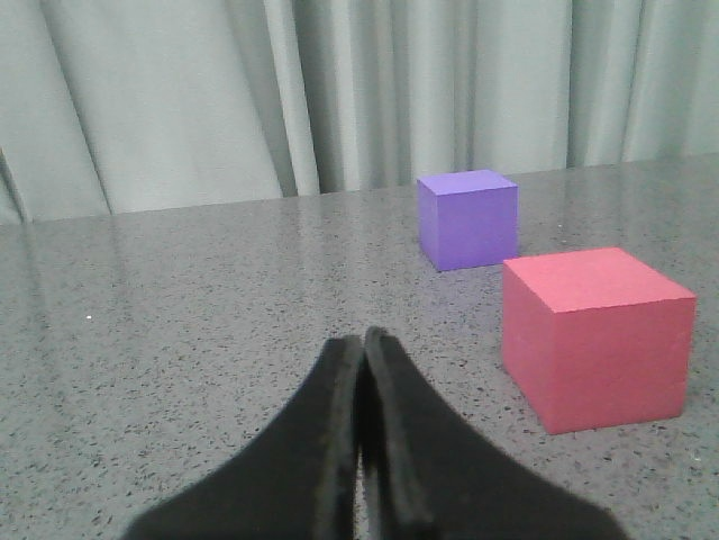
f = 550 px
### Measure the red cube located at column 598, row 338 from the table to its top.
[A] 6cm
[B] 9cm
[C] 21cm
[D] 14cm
[A] 6cm

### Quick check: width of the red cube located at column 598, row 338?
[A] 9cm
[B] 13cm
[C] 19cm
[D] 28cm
[A] 9cm

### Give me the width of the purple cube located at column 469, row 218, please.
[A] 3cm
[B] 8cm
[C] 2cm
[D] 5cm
[B] 8cm

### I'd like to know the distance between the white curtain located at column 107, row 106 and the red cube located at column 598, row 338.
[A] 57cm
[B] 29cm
[A] 57cm

